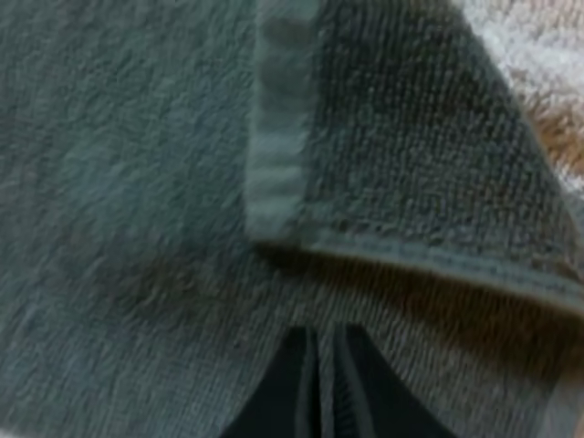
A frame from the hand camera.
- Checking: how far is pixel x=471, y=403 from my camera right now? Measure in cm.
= 13.7
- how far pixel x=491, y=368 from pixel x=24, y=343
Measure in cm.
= 11.9
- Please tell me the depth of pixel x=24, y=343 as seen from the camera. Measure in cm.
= 14.7
